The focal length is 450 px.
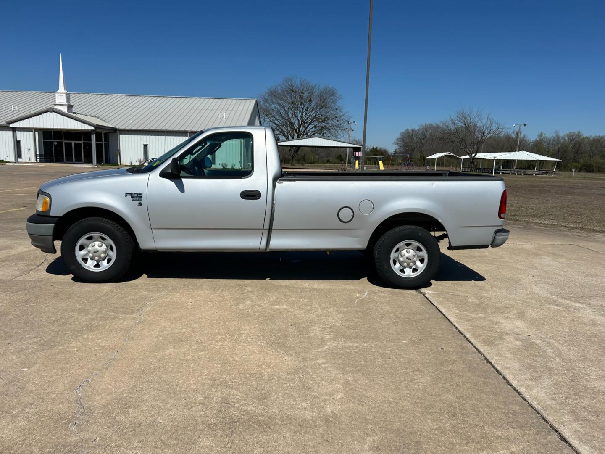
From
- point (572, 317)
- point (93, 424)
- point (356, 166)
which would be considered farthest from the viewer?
point (356, 166)

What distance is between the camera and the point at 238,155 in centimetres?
558

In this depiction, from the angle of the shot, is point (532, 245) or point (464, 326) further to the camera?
point (532, 245)

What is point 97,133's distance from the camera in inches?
1687

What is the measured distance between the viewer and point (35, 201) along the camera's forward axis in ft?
43.7

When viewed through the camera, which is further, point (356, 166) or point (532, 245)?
point (356, 166)

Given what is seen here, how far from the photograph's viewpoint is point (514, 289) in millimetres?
5840

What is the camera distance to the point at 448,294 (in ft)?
18.2

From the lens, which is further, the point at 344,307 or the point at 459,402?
the point at 344,307

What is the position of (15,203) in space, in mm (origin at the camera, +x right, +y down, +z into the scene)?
(-8067, -668, 12617)

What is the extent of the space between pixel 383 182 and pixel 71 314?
372 cm

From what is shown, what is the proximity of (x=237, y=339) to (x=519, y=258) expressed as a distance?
5.61 m

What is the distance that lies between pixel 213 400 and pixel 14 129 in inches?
1790

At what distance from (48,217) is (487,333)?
5063 mm

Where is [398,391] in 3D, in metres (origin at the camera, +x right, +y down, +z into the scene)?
(0.70, 1.20, 3.28)

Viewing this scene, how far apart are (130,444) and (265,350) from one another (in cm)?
144

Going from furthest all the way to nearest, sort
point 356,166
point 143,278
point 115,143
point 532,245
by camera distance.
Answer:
point 115,143 → point 356,166 → point 532,245 → point 143,278

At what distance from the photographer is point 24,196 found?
14.1m

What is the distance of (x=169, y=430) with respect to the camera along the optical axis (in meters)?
2.76

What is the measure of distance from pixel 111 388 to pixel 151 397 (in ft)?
1.08

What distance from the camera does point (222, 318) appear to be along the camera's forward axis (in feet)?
15.0

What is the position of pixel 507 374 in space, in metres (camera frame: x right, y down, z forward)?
(1.64, 1.18, 3.59)

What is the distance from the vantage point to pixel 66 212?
5.35m
